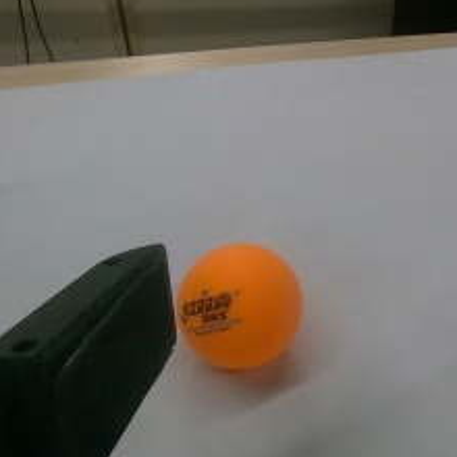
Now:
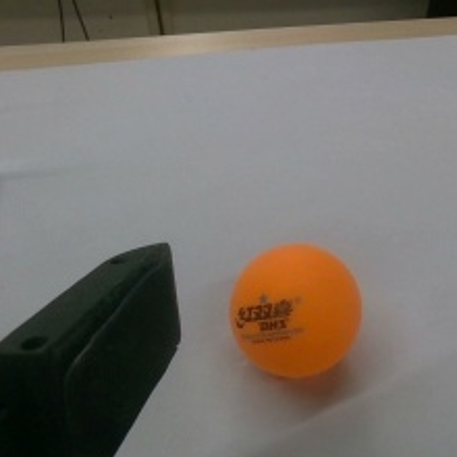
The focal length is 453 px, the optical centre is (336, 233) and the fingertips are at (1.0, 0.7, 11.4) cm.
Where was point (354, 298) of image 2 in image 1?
[294, 292]
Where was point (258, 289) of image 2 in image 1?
[201, 285]
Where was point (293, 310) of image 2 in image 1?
[233, 302]
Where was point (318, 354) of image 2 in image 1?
[258, 345]
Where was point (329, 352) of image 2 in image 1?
[269, 343]
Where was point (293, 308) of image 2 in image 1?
[233, 300]
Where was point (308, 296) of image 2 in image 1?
[247, 289]
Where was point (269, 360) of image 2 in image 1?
[212, 352]
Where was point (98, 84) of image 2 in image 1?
[58, 103]
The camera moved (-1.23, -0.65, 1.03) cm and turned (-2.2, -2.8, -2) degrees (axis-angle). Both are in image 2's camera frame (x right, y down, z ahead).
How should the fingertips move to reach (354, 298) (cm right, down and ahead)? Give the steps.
Match in image 1: (294, 292)
Lens distortion: small
With the camera's turn undone = (294, 292) rotated by (2.2, 2.8, 2) degrees = (315, 273)
Shift in x = 315 − 354 = -39 px
Pixels from centre = 315 − 336 = -21 px
Depth = (focal length × move right − pixels from centre × move ahead) / shift = (453 × (-1.23) − (-21) × 1.03) / (-39) = (-557.19 − (-21.63)) / (-39) = -535.56 / (-39) = 13.7 cm
Right of the camera = (x − centre x) × depth / focal length = (354 − 336) × 13.7 / 453 = 0.5 cm
Down from the camera = (y − centre y) × depth / focal length = (298 − 233) × 13.7 / 453 = 2.0 cm
Offset = (right, down, depth) − fingertips = (0.5, 2.0, 13.7) − (1.0, 0.7, 11.4) = (-0.5, 1.3, 2.3) cm
Is that point where the fingertips would close? no
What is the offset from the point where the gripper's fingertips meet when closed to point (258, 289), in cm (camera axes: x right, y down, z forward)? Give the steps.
Match in image 1: (201, 285)
Lens distortion: small
With the camera's turn undone = (201, 285) rotated by (2.2, 2.8, 2) degrees = (224, 263)
Shift in x = 224 − 258 = -34 px
Pixels from centre = 224 − 336 = -112 px
Depth = (focal length × move right − pixels from centre × move ahead) / shift = (453 × (-1.23) − (-112) × 1.03) / (-34) = (-557.19 − (-115.36)) / (-34) = -441.83 / (-34) = 13.0 cm
Right of the camera = (x − centre x) × depth / focal length = (258 − 336) × 13.0 / 453 = -2.2 cm
Down from the camera = (y − centre y) × depth / focal length = (289 − 233) × 13.0 / 453 = 1.6 cm
Offset = (right, down, depth) − fingertips = (-2.2, 1.6, 13.0) − (1.0, 0.7, 11.4) = (-3.2, 0.9, 1.6) cm
Is that point where the fingertips would close? maybe
